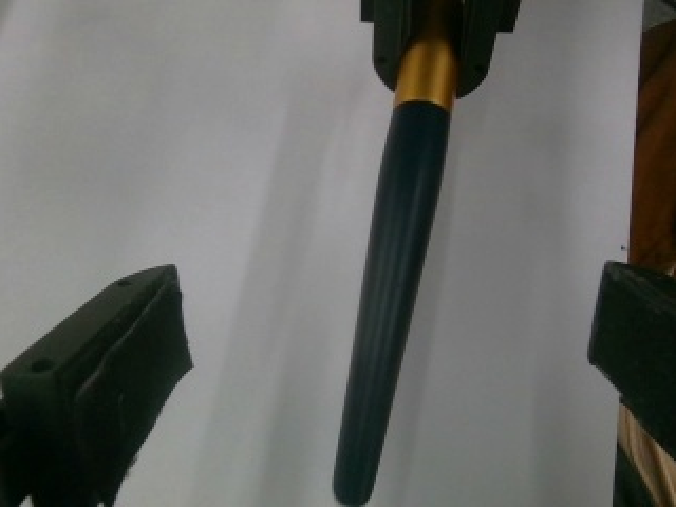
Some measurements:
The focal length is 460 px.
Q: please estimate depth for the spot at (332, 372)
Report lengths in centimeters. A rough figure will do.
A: It's 17 centimeters away.
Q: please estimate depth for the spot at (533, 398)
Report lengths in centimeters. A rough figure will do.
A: It's 17 centimeters away.
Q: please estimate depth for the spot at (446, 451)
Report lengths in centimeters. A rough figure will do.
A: It's 16 centimeters away.
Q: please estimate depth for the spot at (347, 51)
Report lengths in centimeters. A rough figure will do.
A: It's 21 centimeters away.
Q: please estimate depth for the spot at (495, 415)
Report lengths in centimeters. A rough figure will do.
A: It's 17 centimeters away.
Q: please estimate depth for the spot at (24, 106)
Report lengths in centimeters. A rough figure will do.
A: It's 19 centimeters away.
